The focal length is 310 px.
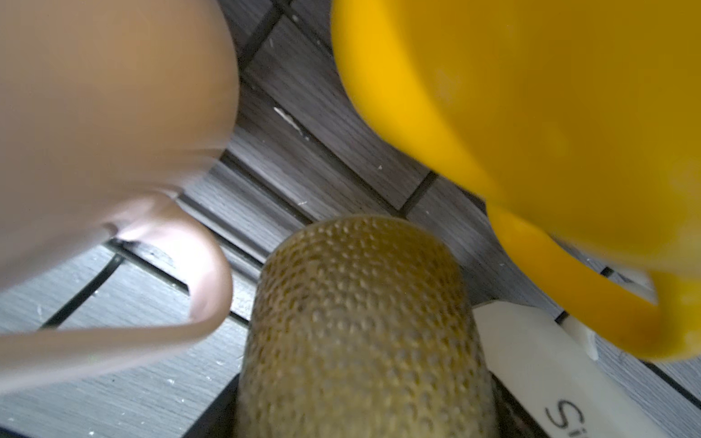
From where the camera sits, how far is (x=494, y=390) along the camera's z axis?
0.074 metres

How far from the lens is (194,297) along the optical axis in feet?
0.315

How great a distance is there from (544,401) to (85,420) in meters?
0.220

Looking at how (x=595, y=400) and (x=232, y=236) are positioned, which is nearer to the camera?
(x=595, y=400)

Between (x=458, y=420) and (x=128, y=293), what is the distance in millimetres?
153

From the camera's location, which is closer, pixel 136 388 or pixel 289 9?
pixel 289 9

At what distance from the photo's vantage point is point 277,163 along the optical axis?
13.4 cm

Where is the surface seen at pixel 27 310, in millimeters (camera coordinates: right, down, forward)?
(-147, 39, 146)

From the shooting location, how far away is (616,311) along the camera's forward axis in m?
0.072

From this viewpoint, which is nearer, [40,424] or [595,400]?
[595,400]

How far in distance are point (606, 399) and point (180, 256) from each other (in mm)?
144

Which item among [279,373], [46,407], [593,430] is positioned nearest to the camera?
[279,373]

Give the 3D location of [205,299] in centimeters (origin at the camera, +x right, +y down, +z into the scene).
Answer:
(-4.3, 2.3, 9.4)

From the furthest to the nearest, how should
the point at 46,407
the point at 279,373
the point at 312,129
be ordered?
the point at 46,407 > the point at 312,129 > the point at 279,373

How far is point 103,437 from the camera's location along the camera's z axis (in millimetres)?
174

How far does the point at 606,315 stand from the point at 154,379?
198 mm

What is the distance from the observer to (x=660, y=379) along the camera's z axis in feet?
0.708

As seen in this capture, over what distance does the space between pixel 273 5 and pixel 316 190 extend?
0.069 meters

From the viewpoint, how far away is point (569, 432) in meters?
0.090

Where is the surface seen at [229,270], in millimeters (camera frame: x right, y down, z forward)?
(-39, 15, 101)

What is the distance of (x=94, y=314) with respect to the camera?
0.150 meters

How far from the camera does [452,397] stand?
0.203 feet
